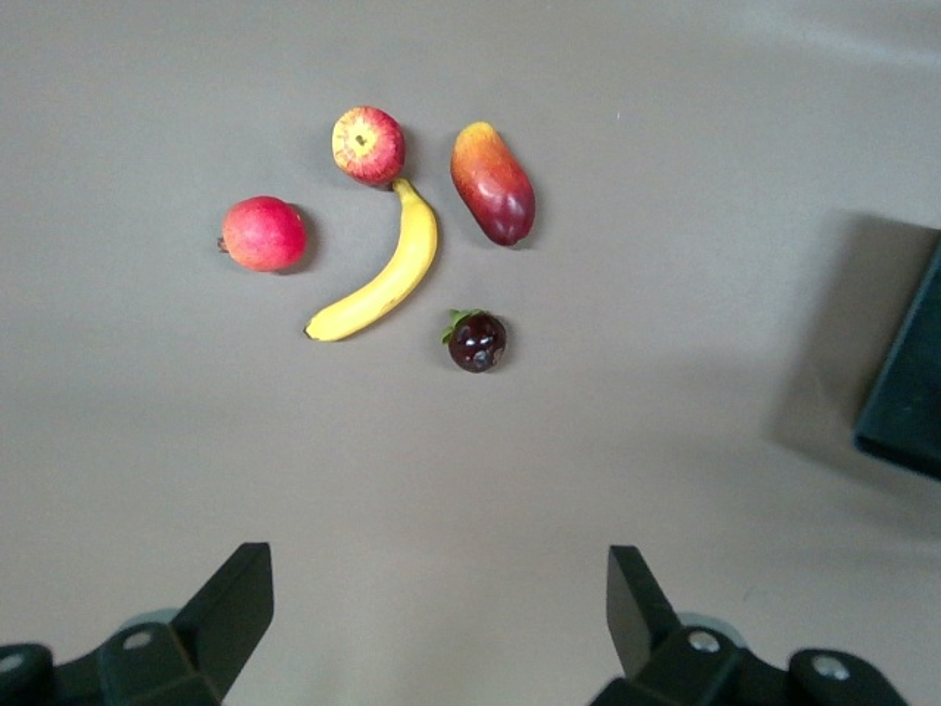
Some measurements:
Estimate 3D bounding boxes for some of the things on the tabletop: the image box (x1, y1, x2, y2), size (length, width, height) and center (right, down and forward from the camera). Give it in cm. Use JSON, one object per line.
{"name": "red apple", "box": [219, 196, 306, 272], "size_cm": [7.3, 7.1, 6.6], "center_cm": [-20.2, -11.8, 58.3]}

